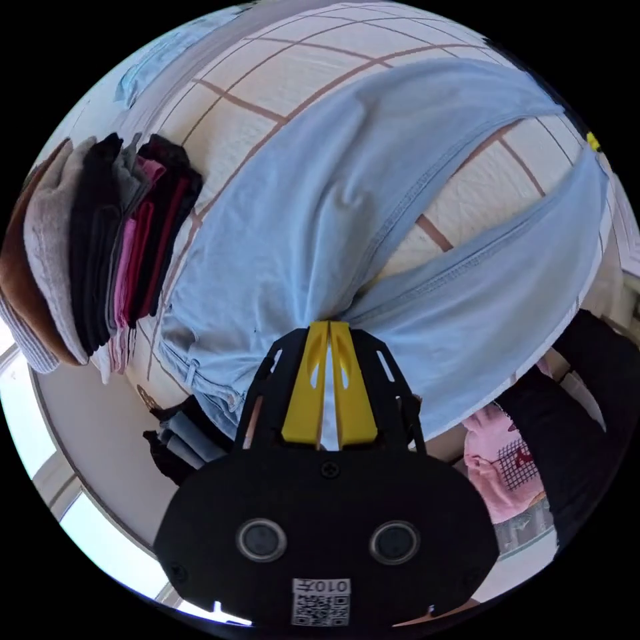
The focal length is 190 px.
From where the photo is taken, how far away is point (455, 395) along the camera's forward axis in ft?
0.737

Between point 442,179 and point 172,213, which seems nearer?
point 442,179

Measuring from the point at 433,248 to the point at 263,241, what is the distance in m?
0.211

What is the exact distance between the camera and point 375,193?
0.555 ft

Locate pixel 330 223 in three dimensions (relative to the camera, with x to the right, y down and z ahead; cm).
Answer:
(0.7, -10.9, 18.2)

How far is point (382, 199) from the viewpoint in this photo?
0.564 feet

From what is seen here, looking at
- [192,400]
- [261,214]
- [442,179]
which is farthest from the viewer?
[192,400]

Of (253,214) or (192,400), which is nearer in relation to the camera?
(253,214)

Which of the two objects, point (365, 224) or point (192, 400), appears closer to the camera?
point (365, 224)

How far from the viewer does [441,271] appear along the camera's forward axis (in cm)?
18.3

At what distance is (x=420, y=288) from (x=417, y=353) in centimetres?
8.3

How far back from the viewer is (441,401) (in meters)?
0.233

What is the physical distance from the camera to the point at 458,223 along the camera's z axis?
6.53 inches

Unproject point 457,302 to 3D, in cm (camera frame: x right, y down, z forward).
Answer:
(15.5, -2.7, 18.3)

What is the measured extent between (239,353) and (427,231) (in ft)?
1.023

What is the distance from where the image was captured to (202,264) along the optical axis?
0.255 metres

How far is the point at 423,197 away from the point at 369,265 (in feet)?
0.341

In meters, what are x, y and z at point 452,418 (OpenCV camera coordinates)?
(0.207, 0.149, 0.236)

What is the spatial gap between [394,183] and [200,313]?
0.346 meters

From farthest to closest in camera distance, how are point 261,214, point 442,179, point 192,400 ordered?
point 192,400
point 261,214
point 442,179

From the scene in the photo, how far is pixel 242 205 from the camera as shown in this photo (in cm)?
20.5

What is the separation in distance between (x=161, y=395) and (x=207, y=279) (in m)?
0.579

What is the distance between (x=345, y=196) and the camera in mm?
174
